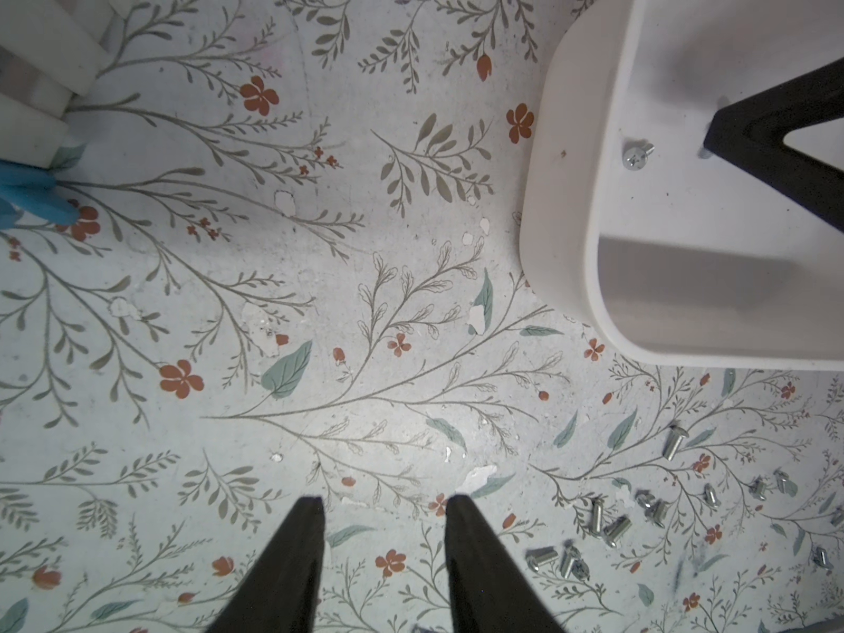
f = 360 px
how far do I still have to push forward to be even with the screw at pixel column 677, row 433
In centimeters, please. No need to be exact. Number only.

12

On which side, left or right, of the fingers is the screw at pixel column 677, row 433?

right

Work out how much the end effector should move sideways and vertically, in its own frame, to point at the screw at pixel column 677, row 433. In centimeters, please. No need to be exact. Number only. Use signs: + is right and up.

(20, -9)

